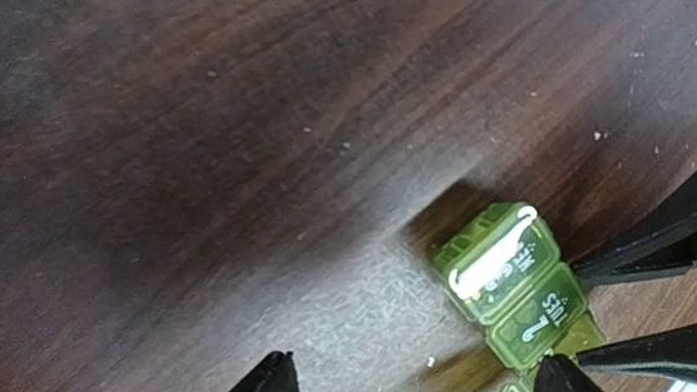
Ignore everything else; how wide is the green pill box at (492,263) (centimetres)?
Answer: The green pill box at (492,263): about 4.2 centimetres.
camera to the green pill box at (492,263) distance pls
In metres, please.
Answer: The camera is 0.140 metres from the green pill box at (492,263).
